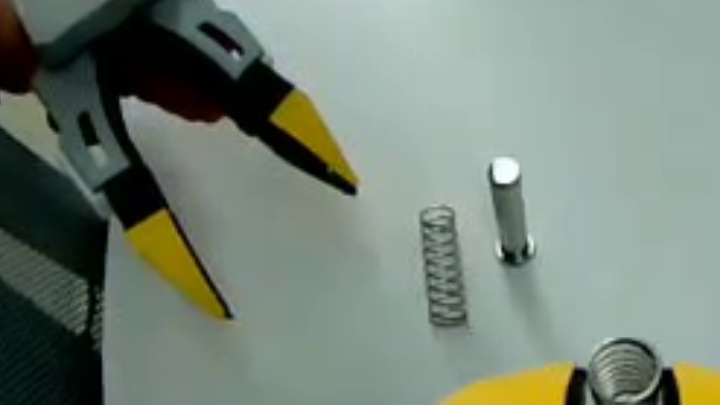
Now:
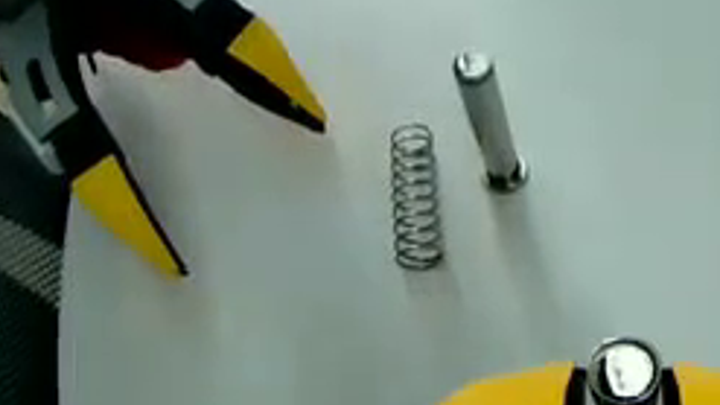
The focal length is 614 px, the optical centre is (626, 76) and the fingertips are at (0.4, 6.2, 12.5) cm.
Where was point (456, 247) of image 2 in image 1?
[479, 309]
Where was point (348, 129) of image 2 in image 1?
[376, 198]
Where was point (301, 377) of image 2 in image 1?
out of view
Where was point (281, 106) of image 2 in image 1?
[317, 170]
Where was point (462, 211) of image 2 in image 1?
[481, 278]
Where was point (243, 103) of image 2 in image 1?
[278, 162]
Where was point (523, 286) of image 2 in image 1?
[536, 341]
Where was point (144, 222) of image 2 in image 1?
[195, 273]
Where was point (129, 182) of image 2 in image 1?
[180, 234]
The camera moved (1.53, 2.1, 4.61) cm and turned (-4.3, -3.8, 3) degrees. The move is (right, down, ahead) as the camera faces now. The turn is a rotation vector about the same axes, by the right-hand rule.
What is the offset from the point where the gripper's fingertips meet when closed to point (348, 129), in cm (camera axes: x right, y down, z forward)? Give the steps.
Same point in image 1: (376, 198)
Lens distortion: significant, but it mostly cancels in the depth
Without the rotation = (376, 198) rotated by (4.3, 3.8, -3) degrees = (430, 160)
Shift in x = 430 - 348 = 82 px
Pixels from centre = 430 - 626 = -196 px
Depth = (focal length × move right - pixels from centre × move ahead) / shift = (614 × 1.53 - (-196) × 4.61) / 82 = (939.42 - (-903.56)) / 82 = 1842.98 / 82 = 22.5 cm
Right of the camera ≈ -10.9 cm
Down from the camera ≈ 2.1 cm
From the fingertips = (right, down, depth) - fingertips = (-10.9, 2.1, 22.5) - (0.4, 6.2, 12.5) = (-11.3, -4.1, 10.0) cm
If I closed now, would that point be between the fingertips? no
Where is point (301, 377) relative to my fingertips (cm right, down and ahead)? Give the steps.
Same point in image 1: out of view, so can't triangulate
Estimated depth ≈ 15.9 cm
Right of the camera ≈ -10.4 cm
Down from the camera ≈ 9.6 cm
From the fingertips = (right, down, depth) - fingertips = (-10.4, 9.6, 15.9) - (0.4, 6.2, 12.5) = (-10.8, 3.4, 3.4) cm
If I closed now, would that point be between the fingertips? no
